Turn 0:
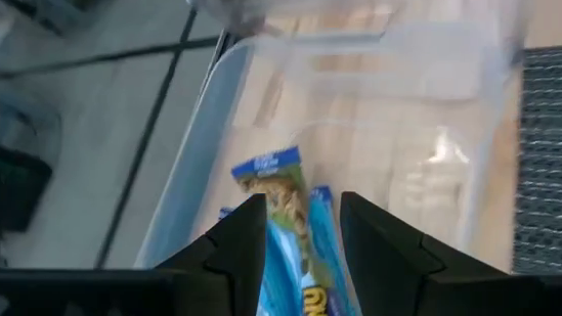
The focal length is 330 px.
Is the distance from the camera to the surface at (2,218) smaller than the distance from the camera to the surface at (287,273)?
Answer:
nope
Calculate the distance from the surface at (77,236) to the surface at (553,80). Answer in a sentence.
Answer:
The distance separating the surface at (77,236) and the surface at (553,80) is roughly 6.7 ft.
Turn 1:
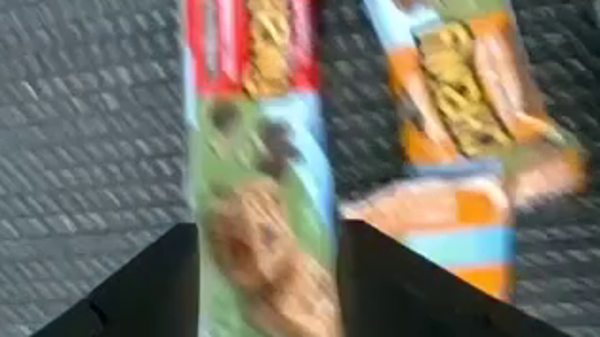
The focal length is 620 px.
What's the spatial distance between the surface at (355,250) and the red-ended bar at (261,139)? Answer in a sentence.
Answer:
In the real scene, the surface at (355,250) and the red-ended bar at (261,139) are separated by 0.2 ft, point to point.
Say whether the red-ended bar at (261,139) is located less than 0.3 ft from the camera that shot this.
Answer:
nope
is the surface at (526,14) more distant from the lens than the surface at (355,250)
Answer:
yep
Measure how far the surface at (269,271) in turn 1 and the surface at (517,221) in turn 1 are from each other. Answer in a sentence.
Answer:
distance from the surface at (269,271) in turn 1 to the surface at (517,221) in turn 1 is roughly 0.2 ft
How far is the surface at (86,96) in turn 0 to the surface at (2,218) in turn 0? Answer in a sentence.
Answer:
The actual distance between the surface at (86,96) in turn 0 and the surface at (2,218) in turn 0 is close to 3.0 ft.
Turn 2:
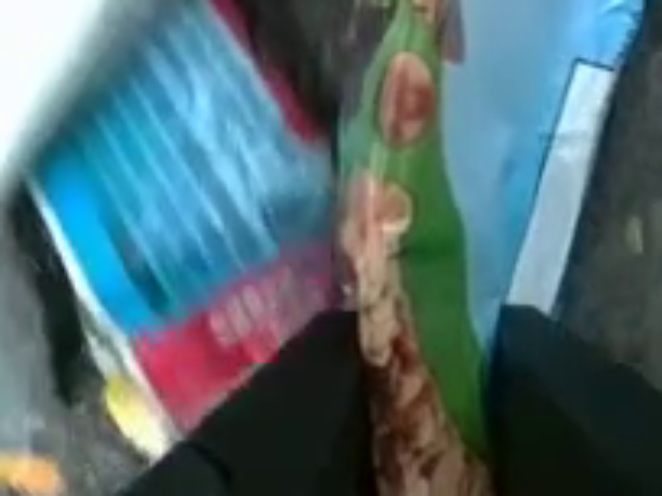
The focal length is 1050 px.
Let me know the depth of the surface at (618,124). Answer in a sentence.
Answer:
Measured from the camera, the surface at (618,124) is 0.4 ft away.
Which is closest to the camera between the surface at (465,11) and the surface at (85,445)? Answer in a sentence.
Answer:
Measured from the camera, the closer of the surface at (465,11) and the surface at (85,445) is the surface at (465,11).
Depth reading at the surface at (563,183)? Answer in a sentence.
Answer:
The estimated depth of the surface at (563,183) from the camera is 0.3 ft.
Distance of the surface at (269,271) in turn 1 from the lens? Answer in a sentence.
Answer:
The surface at (269,271) in turn 1 sits 0.5 ft from the camera.
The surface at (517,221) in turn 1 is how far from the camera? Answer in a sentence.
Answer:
The surface at (517,221) in turn 1 lies at roughly 0.6 ft from the camera.
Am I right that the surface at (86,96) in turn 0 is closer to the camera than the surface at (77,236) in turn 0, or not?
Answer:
nope
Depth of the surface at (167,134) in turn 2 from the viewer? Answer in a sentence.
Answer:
Seen from the camera, the surface at (167,134) in turn 2 lies at a depth of 0.4 ft.
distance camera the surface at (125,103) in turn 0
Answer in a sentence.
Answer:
Looking through the camera, the surface at (125,103) in turn 0 is about 6.3 ft away.
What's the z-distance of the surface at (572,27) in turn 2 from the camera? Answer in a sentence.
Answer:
The estimated depth of the surface at (572,27) in turn 2 from the camera is 0.3 ft.
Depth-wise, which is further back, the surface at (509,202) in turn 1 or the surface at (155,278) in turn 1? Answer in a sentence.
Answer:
Seen from the camera, of the surface at (509,202) in turn 1 and the surface at (155,278) in turn 1 the further one is the surface at (509,202) in turn 1.
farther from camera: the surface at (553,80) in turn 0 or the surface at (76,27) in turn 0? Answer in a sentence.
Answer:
For the surface at (553,80) in turn 0 versus the surface at (76,27) in turn 0, the deeper object is the surface at (76,27) in turn 0.
